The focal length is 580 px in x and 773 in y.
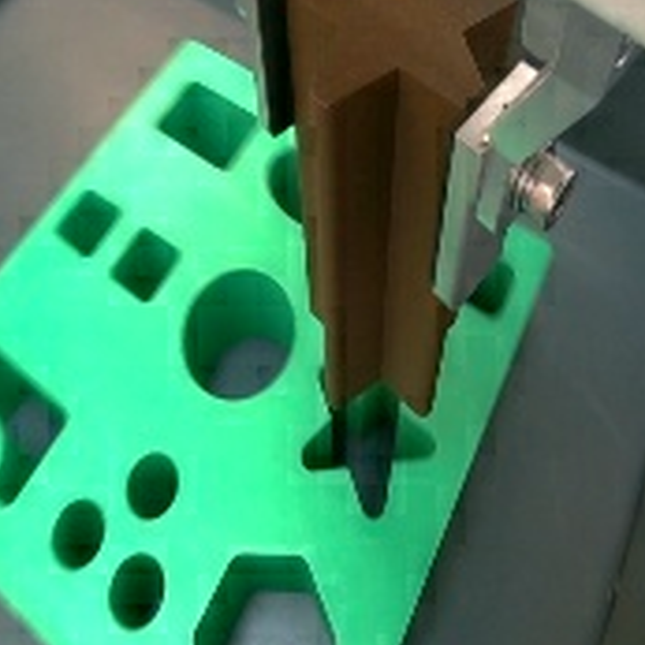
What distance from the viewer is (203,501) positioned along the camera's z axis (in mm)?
240

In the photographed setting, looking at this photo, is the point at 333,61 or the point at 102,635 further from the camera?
the point at 102,635

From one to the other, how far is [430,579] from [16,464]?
0.19 meters

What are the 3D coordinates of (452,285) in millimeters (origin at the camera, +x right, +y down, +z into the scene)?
(29, -6, 129)

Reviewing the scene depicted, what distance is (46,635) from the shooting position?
0.722ft

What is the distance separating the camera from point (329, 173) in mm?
123

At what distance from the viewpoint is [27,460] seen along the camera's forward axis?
276mm

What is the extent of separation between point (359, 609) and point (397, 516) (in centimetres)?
3.1

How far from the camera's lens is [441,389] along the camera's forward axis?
0.839 feet

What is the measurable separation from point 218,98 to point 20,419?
170 mm

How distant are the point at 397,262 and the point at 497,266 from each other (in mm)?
159

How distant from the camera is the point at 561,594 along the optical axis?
26.7 cm

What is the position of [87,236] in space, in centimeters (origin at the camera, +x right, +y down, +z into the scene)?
(-12.8, -3.5, 32.0)

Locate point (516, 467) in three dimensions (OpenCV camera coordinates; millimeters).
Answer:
(98, 55, 292)

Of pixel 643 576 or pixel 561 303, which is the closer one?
pixel 643 576

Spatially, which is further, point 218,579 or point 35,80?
point 35,80

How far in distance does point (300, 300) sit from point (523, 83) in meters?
0.18

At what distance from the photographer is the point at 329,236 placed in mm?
134

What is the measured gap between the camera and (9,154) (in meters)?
0.39

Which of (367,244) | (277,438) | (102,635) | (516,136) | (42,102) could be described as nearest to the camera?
(516,136)

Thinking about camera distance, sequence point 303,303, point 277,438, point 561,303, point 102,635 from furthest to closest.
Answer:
point 561,303
point 303,303
point 277,438
point 102,635

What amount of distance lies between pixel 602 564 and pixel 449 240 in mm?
208

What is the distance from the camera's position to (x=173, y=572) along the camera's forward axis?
229 millimetres
